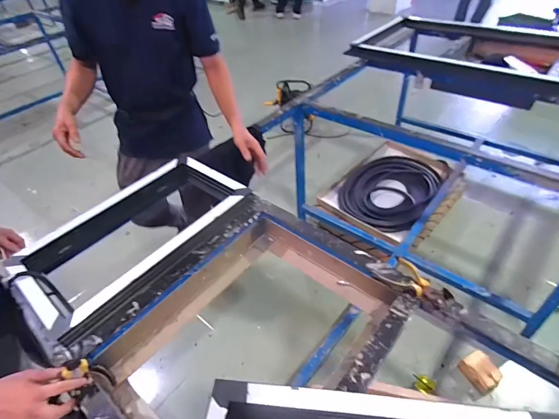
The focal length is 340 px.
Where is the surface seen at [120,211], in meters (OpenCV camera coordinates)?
(-0.500, 0.008, 1.064)

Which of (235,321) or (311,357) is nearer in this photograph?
(311,357)

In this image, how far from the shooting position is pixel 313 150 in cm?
265.2

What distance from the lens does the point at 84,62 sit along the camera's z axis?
115.7 centimetres

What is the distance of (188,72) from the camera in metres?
1.22

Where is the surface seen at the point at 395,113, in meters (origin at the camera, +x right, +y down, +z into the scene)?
(0.845, -0.700, 2.507)

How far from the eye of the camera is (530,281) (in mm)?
1848

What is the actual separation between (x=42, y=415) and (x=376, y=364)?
2.063 feet

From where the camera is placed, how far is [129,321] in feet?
2.59

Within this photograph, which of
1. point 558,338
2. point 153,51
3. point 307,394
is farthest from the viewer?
point 558,338

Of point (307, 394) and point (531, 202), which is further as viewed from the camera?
point (531, 202)

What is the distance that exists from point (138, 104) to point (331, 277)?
3.033ft

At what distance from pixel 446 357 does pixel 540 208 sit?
3.925ft

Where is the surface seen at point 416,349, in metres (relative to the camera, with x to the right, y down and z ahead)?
(0.571, 0.586, 1.437)

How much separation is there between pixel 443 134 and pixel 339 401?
7.484ft

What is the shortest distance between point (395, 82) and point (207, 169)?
1854 millimetres

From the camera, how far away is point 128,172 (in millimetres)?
1363

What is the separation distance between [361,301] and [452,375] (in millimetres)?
916

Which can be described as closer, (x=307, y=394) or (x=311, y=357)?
(x=307, y=394)

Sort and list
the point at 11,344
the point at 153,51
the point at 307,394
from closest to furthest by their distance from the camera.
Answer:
the point at 307,394 < the point at 11,344 < the point at 153,51

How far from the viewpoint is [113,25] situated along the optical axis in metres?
1.07

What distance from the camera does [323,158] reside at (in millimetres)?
2629

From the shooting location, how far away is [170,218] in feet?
5.49
